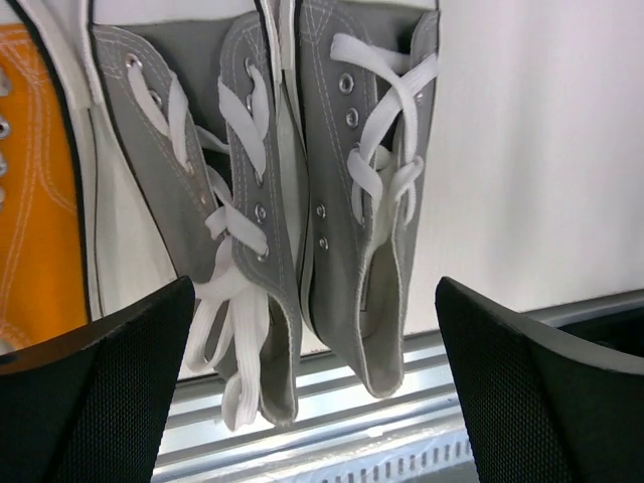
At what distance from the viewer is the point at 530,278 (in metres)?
0.315

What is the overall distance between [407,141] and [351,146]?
0.025 meters

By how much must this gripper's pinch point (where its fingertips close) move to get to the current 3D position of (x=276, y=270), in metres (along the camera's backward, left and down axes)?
(-0.028, 0.018, -0.006)

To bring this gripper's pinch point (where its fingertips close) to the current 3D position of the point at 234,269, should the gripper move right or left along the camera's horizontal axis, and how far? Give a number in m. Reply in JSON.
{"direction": "left", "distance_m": 0.033}

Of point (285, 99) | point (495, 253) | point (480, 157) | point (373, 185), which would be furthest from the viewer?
point (495, 253)

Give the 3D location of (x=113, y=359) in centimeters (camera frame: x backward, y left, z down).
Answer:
(-9.2, 4.9, 2.7)

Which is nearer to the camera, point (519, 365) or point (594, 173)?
point (519, 365)

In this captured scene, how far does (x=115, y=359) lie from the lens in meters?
0.092

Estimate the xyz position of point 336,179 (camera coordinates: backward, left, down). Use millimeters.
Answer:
(-192, -7, -31)

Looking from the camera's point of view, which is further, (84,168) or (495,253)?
(495,253)

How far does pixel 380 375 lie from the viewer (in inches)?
8.26

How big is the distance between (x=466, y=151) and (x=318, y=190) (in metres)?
0.122

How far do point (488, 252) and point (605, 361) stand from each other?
234mm

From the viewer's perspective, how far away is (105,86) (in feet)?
0.589

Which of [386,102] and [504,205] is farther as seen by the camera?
[504,205]

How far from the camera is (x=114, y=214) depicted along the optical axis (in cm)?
22.1

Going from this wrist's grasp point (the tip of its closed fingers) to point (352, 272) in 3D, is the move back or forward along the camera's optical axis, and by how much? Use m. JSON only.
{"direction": "forward", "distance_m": 0.050}

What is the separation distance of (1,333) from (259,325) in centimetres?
11.0

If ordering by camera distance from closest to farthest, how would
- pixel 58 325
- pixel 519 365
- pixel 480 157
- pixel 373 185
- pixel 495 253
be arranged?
pixel 519 365
pixel 373 185
pixel 58 325
pixel 480 157
pixel 495 253

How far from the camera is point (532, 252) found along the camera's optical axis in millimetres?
308

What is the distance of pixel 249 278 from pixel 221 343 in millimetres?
57

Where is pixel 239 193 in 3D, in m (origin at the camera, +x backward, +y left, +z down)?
(-0.164, 0.034, -0.021)

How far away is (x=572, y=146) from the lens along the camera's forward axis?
0.290 meters

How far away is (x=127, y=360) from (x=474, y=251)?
254 mm

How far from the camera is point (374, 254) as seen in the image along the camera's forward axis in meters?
0.191

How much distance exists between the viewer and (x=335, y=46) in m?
0.174

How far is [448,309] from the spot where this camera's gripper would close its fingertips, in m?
0.049
